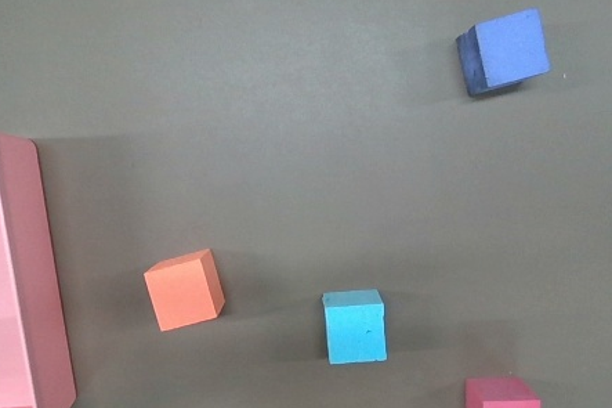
The blue block at pixel 503,53 is approximately 7.6cm in width.
From the viewpoint of this photo, the blue block at pixel 503,53 is 48.8cm away.
